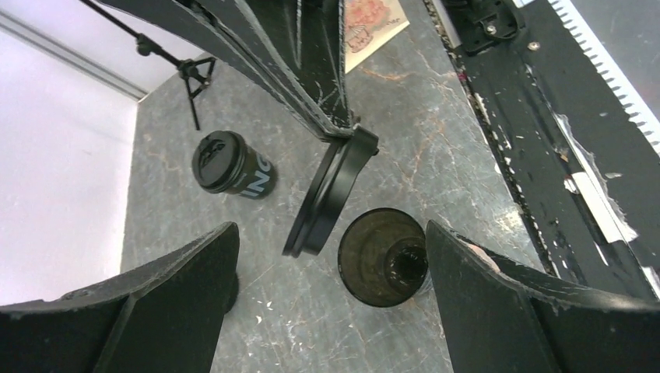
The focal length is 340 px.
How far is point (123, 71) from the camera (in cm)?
82.6
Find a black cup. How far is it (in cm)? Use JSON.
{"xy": [232, 170], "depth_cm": 43.5}
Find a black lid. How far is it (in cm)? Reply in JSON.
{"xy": [216, 155], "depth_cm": 45.1}
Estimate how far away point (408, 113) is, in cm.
44.1
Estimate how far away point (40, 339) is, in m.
0.049
